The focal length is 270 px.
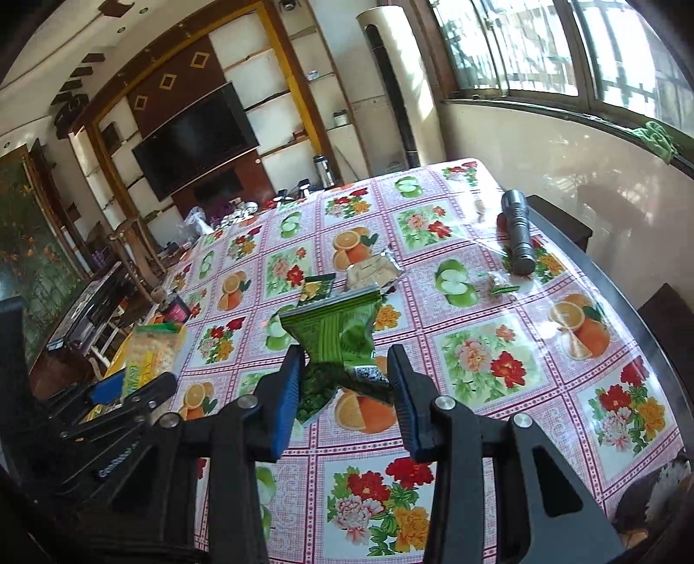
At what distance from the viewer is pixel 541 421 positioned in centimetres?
16.2

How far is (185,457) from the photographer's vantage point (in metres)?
0.057

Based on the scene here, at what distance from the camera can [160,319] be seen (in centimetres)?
51.9

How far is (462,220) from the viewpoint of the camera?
0.388 m

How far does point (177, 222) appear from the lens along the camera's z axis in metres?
2.422

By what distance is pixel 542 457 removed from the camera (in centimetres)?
4.8

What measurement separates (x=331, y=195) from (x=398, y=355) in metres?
0.502

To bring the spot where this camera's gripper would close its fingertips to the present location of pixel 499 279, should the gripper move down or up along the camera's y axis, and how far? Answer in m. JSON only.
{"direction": "up", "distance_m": 0.045}

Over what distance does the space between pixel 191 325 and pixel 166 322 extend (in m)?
0.066

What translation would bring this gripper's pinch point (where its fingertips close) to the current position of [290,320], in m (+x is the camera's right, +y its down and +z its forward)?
(-0.028, -0.019, 0.002)

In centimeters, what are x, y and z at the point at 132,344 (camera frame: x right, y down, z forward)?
(-17.6, 4.8, 16.7)

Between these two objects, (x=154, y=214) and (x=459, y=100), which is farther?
(x=154, y=214)

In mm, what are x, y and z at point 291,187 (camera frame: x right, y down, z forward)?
(-488, -919, 2339)

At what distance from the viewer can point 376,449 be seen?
0.667ft

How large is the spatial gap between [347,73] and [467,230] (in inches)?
82.32

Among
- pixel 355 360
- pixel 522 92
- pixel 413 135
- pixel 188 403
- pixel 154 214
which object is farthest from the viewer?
pixel 154 214

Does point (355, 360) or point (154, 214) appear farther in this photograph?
point (154, 214)

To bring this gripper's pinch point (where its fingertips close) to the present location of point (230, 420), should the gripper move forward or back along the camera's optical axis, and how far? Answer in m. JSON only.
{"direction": "back", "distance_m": 0.062}

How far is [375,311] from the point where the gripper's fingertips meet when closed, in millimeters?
28

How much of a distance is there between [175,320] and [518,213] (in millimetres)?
631

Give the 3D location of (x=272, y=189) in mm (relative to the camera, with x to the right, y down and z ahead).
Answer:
(-677, -918, 2352)

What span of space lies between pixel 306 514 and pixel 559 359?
278 mm

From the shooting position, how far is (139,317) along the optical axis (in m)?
1.366

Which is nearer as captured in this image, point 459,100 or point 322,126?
point 459,100

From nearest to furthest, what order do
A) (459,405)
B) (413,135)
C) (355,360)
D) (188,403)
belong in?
1. (459,405)
2. (355,360)
3. (188,403)
4. (413,135)

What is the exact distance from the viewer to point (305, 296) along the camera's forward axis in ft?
1.277

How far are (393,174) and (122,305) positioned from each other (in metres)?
2.105
